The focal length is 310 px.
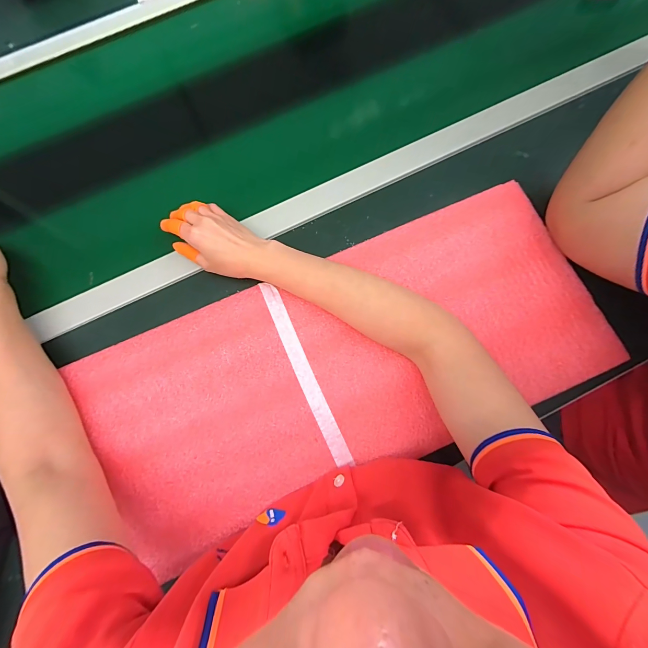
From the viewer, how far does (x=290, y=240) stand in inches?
16.15

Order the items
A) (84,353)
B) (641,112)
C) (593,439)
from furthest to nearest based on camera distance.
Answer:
1. (593,439)
2. (84,353)
3. (641,112)

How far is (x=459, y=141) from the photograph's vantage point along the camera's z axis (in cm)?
44.5

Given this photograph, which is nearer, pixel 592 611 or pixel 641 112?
pixel 592 611

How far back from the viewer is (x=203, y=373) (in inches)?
14.25

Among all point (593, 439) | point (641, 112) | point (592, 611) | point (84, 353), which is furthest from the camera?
point (593, 439)

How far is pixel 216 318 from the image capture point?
0.38 meters

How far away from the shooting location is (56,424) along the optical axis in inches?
12.31

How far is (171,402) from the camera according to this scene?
356mm

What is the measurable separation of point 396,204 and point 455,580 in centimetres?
39.4

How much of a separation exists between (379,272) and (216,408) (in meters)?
0.26

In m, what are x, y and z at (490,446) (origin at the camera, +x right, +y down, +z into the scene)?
(0.130, 0.096, 0.247)

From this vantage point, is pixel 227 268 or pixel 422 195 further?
pixel 422 195

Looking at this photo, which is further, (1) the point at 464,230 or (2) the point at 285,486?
(1) the point at 464,230

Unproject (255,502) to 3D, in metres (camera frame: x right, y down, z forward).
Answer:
(-0.075, 0.193, 0.334)

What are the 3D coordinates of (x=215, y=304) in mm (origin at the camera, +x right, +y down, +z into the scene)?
(-135, -24, 381)

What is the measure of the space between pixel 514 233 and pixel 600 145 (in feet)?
0.36

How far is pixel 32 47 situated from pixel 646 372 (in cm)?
103.8

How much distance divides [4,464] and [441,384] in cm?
42.3

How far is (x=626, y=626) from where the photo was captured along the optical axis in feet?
0.47

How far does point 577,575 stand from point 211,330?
36.0 cm

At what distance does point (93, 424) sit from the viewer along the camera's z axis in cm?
35.0

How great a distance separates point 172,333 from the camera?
0.37 metres
